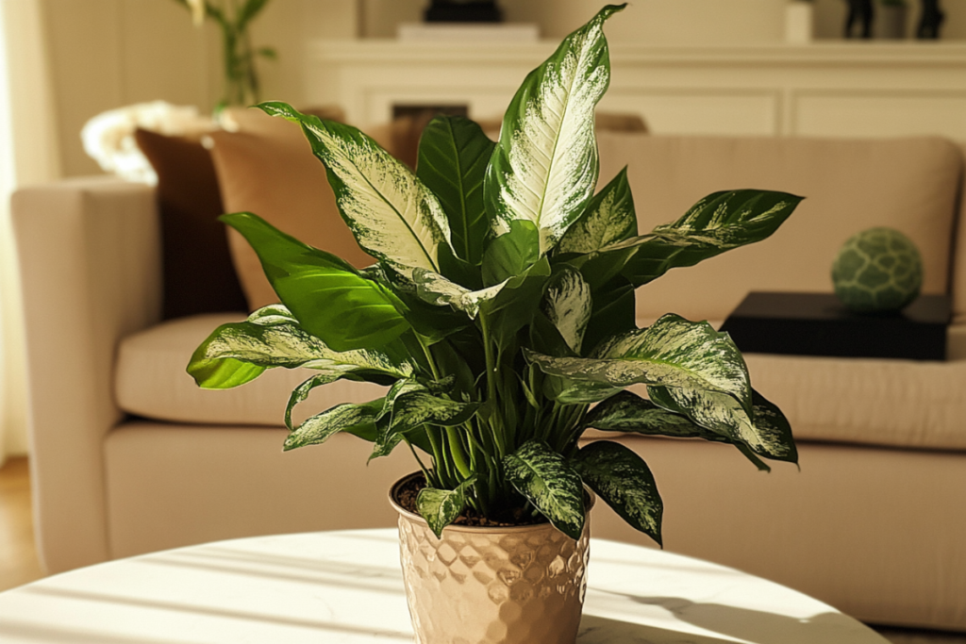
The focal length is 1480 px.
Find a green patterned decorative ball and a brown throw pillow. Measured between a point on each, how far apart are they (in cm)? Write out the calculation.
Green patterned decorative ball: pixel (877, 272), depth ≈ 224.9 cm
Brown throw pillow: pixel (191, 228), depth ≈ 260.2 cm
Gap across the image ≈ 111.3 cm
Depth gap = 260.2 − 224.9 = 35.3 cm
Total distance = √(gap across the image² + depth gap²) = √(111.3² + 35.3²) = 116.8 cm
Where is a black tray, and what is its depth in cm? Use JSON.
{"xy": [839, 327], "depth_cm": 221.6}
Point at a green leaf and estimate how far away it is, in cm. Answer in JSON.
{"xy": [552, 138], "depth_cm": 132.0}
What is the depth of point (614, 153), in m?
2.685
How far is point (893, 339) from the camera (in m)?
2.199
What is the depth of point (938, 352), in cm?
219.1
